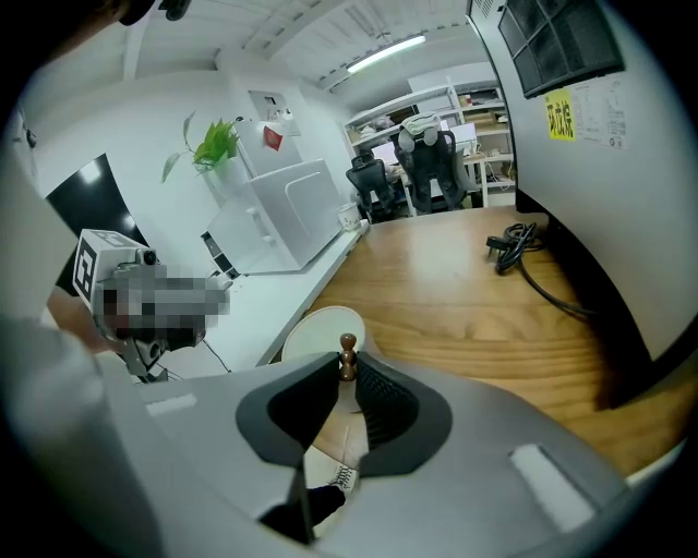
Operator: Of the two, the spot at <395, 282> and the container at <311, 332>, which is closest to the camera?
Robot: The container at <311, 332>, it seems.
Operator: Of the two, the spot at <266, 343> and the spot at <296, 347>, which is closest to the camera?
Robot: The spot at <296, 347>, it seems.
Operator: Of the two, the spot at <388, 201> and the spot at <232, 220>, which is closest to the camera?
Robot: The spot at <232, 220>, it seems.
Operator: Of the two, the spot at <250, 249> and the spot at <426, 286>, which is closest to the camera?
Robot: The spot at <426, 286>, it seems.
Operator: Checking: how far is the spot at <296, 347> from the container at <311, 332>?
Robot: 2.0 centimetres
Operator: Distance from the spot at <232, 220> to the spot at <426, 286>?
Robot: Somewhere around 52.0 centimetres.
